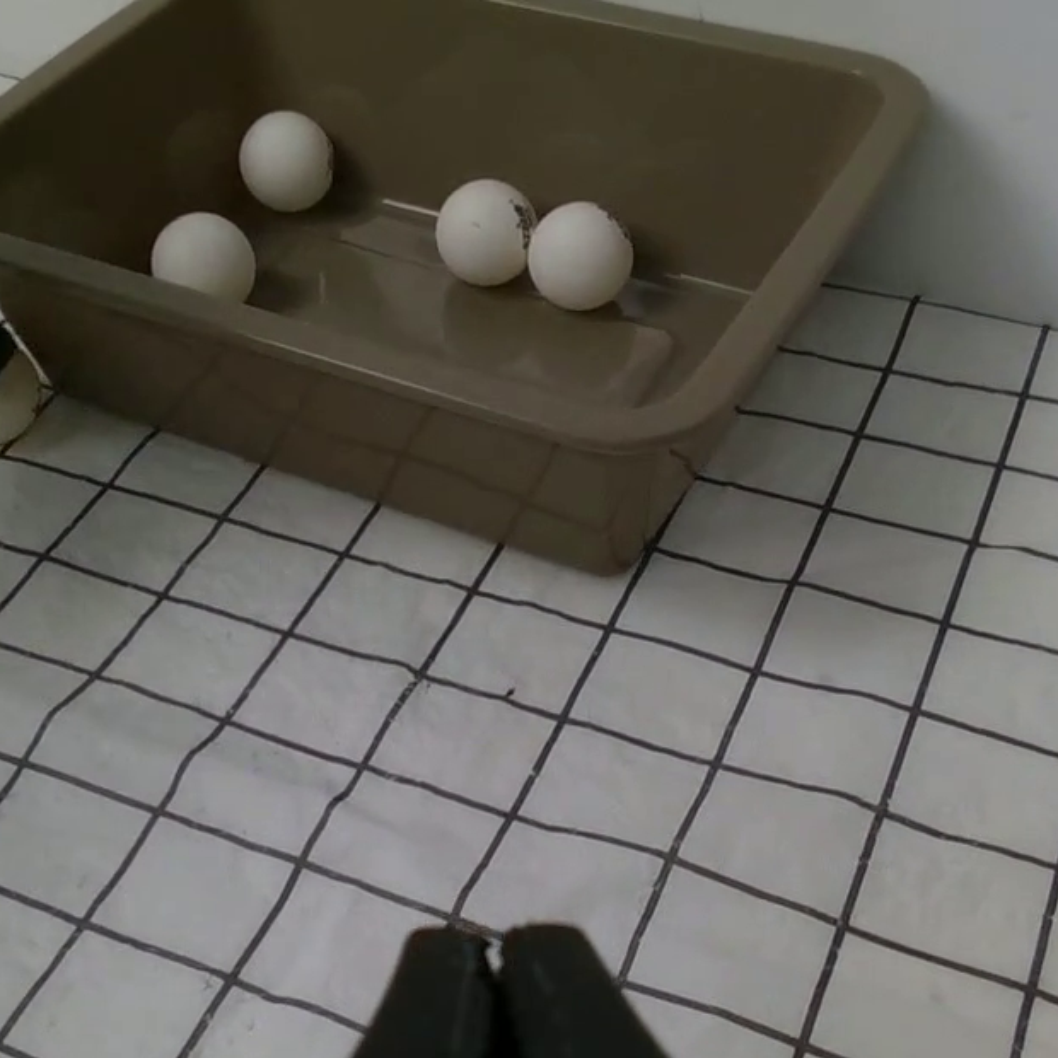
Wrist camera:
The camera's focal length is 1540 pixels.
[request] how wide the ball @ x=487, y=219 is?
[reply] 3.8 cm
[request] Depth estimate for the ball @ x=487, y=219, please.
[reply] 60.7 cm
